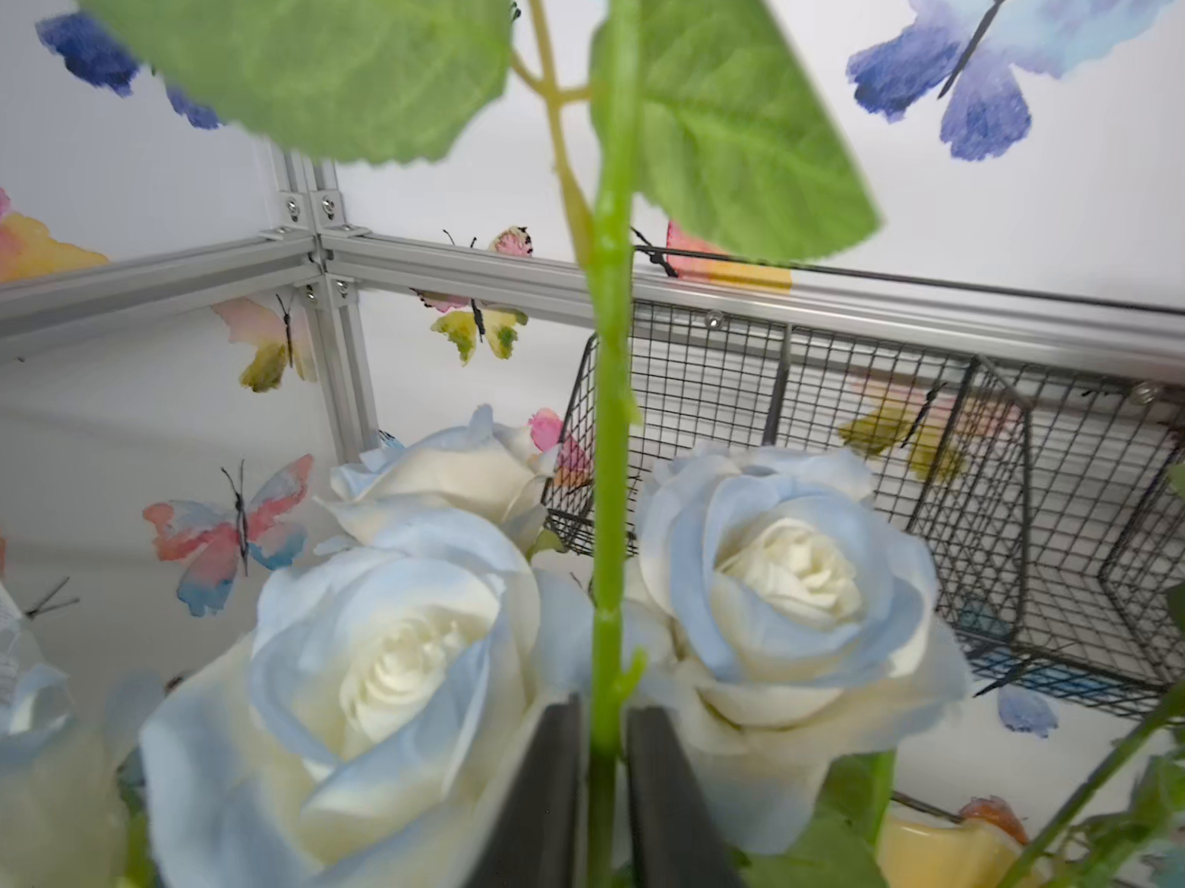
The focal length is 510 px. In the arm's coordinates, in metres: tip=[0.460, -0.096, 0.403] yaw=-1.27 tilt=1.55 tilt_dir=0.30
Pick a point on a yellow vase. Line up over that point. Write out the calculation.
Yellow vase: at (927, 857)
Spot straight below the gripper: (601, 729)
Error right in the image ≈ 0.168 m
Error up in the image ≈ 0.062 m, ignoring height (the point only appears below the landing spot because of the viewpoint)
Image right, in the arm's axes = (cos(yaw), sin(yaw)) = (cos(-1.27), sin(-1.27)) = (0.296, -0.955)
Image up, in the arm's axes = (-sin(yaw), cos(yaw)) = (0.955, 0.296)
Move = error right × image right + error up × image up = 0.168 × (0.296, -0.955) + 0.062 × (0.955, 0.296) = (0.109, -0.142) m
Target = tip + move = (0.460, -0.096) + (0.109, -0.142) = (0.569, -0.238) m
Distance to move = √(0.109² + (-0.142)²) = 0.179 m
Lined up before the move (within 0.02 m)? 0.179 ≥ 0.02, so no
